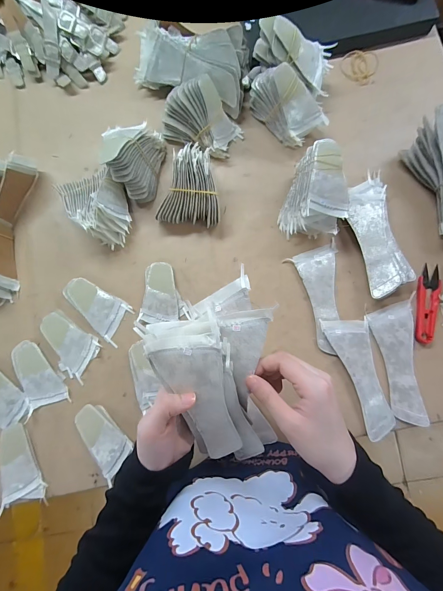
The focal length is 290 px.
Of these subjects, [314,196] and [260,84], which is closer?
[314,196]

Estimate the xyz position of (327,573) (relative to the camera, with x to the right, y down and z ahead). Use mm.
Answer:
(74, 194, 200)

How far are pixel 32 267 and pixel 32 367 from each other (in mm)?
154

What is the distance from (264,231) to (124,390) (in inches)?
12.41

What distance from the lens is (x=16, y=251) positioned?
450 millimetres

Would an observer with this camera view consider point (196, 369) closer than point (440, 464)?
Yes

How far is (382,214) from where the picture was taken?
41.3 cm

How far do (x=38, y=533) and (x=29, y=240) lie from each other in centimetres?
114.7

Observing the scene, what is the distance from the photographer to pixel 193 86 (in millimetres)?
394

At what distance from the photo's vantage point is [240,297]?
281 mm

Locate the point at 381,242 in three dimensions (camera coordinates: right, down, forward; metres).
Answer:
(0.228, -0.076, 0.405)

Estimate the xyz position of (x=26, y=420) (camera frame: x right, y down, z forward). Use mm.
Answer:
(-281, 180, 410)

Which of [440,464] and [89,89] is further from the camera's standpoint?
[440,464]

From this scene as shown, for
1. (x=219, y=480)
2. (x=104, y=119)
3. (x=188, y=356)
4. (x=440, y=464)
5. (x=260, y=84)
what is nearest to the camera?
(x=188, y=356)

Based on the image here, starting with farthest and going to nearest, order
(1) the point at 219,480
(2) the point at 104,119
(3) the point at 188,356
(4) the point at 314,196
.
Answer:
(2) the point at 104,119 > (4) the point at 314,196 > (1) the point at 219,480 > (3) the point at 188,356

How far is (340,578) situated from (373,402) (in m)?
0.232

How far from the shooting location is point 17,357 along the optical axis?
1.367 feet

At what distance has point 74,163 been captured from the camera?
1.548 feet

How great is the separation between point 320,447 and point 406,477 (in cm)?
111.4

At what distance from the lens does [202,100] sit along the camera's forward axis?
40.3cm

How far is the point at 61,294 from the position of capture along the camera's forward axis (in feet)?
1.437

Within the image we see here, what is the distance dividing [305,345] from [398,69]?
0.477 m

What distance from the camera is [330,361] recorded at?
1.331ft
